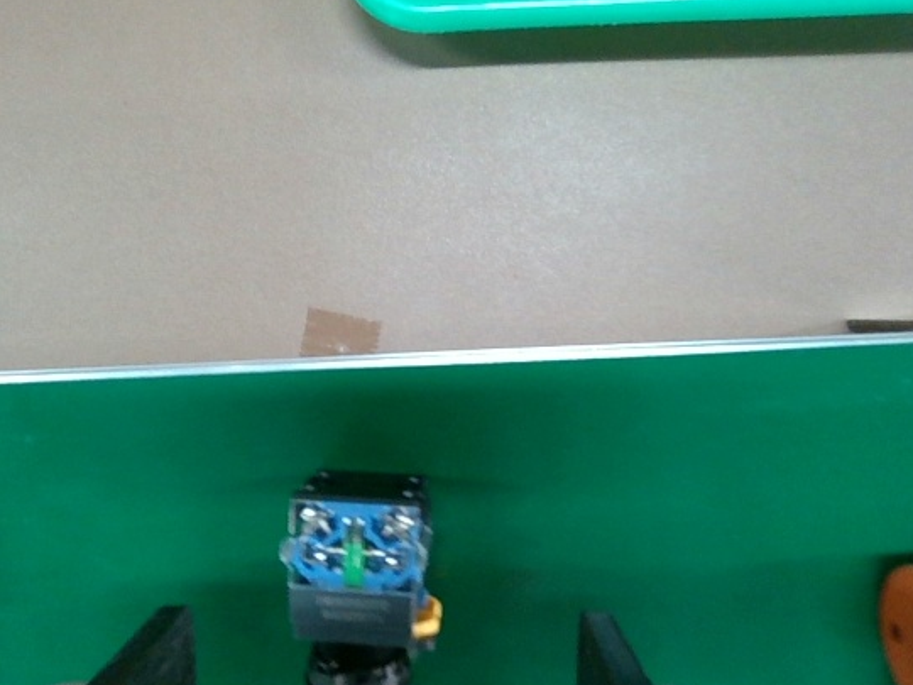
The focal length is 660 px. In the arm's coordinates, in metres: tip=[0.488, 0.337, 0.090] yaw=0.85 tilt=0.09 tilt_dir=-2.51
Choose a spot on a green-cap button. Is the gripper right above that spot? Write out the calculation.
Green-cap button: at (359, 630)
Going straight down, the gripper lands at: (394, 619)
Gap right in the image: about -0.009 m
Gap up in the image: about -0.003 m
Image right, in the arm's axes = (cos(yaw), sin(yaw)) = (cos(0.85), sin(0.85)) = (0.660, 0.751)
Image up, in the arm's axes = (-sin(yaw), cos(yaw)) = (-0.751, 0.660)
Move = gap right * image right + gap up * image up = -0.009 * (0.660, 0.751) + (-0.003) * (-0.751, 0.660) = (-0.004, -0.009) m
Target = tip + move = (0.488, 0.337) + (-0.004, -0.009) = (0.484, 0.328) m
Distance to move = sqrt((-0.004)^2 + (-0.009)^2) = 0.010 m
Lined up (within 0.02 m)? 0.010 < 0.02, so yes
